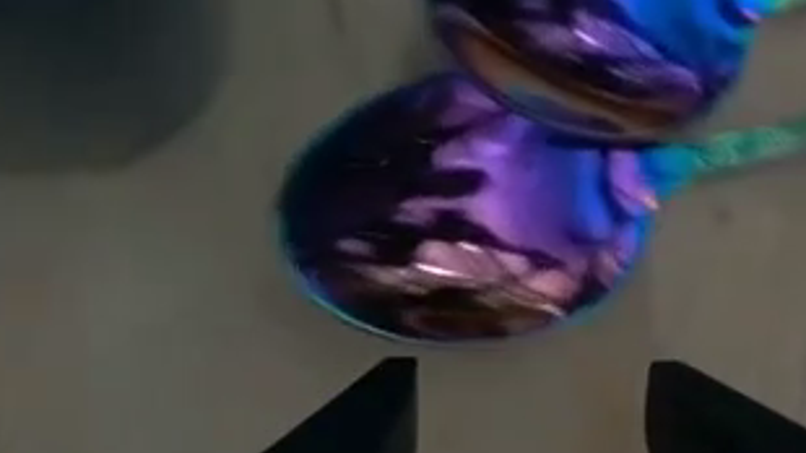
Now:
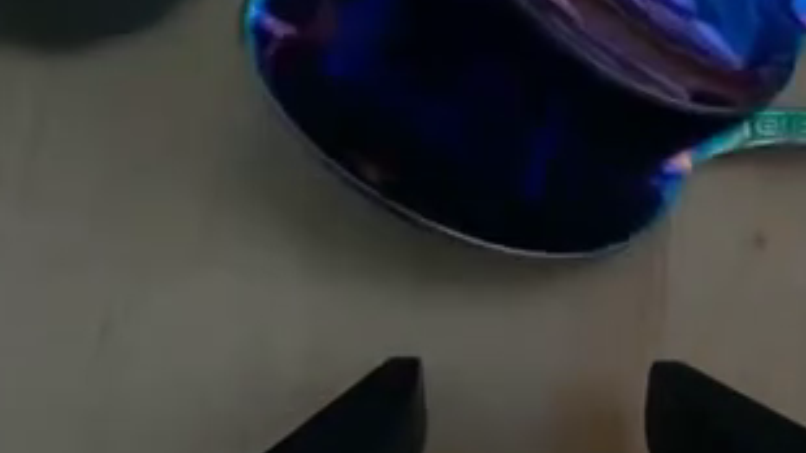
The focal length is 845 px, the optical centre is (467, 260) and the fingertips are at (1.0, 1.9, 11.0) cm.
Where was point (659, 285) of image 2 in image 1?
[645, 284]
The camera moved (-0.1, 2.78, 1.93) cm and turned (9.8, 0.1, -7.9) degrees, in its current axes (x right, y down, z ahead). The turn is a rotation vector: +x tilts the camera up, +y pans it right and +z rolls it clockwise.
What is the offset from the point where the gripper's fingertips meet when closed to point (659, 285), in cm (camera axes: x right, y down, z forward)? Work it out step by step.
Same point in image 1: (645, 284)
Lens distortion: small
With the camera's turn undone = (645, 284) rotated by (-9.8, -0.1, 7.9) degrees = (632, 455)
Parallax in y = 455 − 285 = 170 px
Pixels from centre = 455 − 260 = 195 px
Depth = (focal length × move down − pixels from centre × move ahead) ÷ parallax = (845 × 2.78 − 195 × 1.93) ÷ 170 = (2349.1 − 376.35) ÷ 170 = 1972.75 ÷ 170 = 11.6 cm
Right of the camera = (x − centre x) × depth ÷ focal length = (659 − 467) × 11.6 ÷ 845 = 2.6 cm
Down from the camera = (y − centre y) × depth ÷ focal length = (285 − 260) × 11.6 ÷ 845 = 0.3 cm
From the fingertips = (right, down, depth) − fingertips = (2.6, 0.3, 11.6) − (1.0, 1.9, 11.0) = (1.6, -1.6, 0.6) cm
Would the fingertips close on that exact spot? maybe
